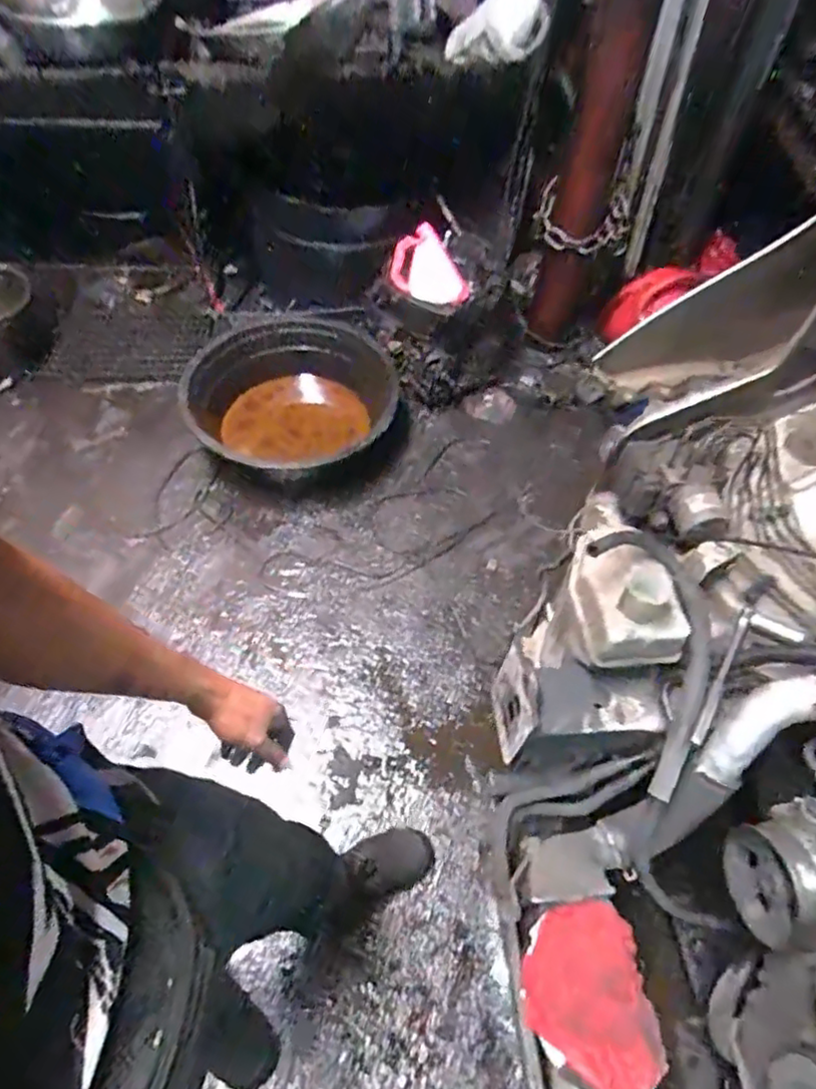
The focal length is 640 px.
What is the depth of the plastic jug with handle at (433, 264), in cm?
168.7
